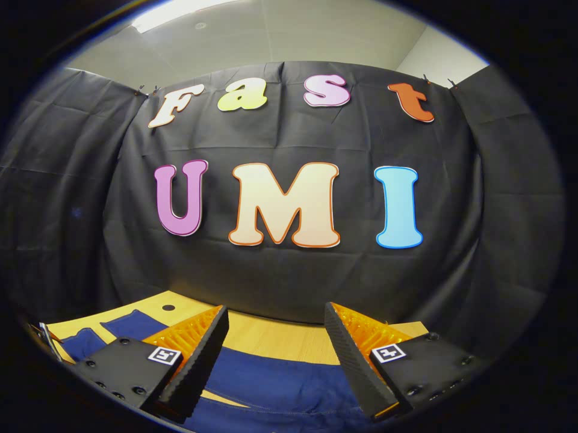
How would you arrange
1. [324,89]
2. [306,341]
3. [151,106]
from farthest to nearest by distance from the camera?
[151,106]
[324,89]
[306,341]

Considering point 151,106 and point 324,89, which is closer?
point 324,89

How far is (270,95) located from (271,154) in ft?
1.136

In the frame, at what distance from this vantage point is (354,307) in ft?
1.848

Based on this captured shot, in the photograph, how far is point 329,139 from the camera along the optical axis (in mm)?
628

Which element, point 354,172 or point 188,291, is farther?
point 188,291

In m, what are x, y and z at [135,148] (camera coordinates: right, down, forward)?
(-0.818, -0.430, 0.719)

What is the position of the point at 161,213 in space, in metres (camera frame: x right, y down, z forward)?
(-0.496, -0.016, 0.630)

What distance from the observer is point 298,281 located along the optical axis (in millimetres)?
591

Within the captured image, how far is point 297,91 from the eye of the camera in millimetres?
672

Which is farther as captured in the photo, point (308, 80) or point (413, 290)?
point (308, 80)

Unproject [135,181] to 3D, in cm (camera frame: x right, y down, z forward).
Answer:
(-70.3, -19.2, 65.8)

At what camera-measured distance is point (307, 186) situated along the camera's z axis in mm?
610

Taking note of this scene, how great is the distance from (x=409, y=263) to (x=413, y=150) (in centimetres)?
46.3

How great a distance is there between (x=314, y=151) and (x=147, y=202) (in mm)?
690

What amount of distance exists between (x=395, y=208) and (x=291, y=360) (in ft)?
1.975

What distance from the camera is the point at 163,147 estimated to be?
27.23 inches

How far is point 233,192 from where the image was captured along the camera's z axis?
636mm

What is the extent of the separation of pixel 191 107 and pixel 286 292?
1.041m

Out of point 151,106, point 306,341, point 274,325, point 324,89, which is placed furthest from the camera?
point 151,106

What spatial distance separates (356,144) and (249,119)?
426 mm

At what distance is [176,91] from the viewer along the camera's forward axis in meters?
0.782

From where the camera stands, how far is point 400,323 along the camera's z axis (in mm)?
543
